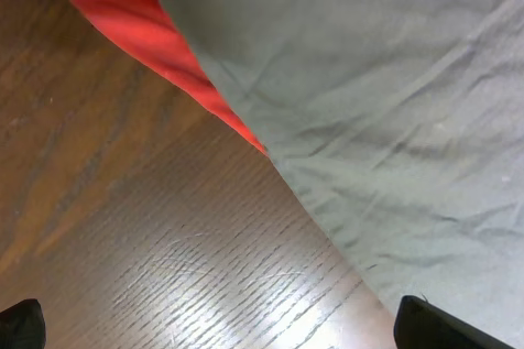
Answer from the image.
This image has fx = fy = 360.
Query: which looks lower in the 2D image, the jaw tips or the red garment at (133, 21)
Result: The jaw tips.
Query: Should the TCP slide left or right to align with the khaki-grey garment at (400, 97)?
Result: Right.
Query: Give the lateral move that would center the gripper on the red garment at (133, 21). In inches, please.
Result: 1.7 inches left.
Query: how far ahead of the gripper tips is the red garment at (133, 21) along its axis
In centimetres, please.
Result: 13.1 centimetres.
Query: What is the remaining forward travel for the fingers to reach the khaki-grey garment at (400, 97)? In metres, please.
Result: 0.127 metres.
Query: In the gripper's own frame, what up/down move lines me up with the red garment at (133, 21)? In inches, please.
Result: 3.0 inches up.
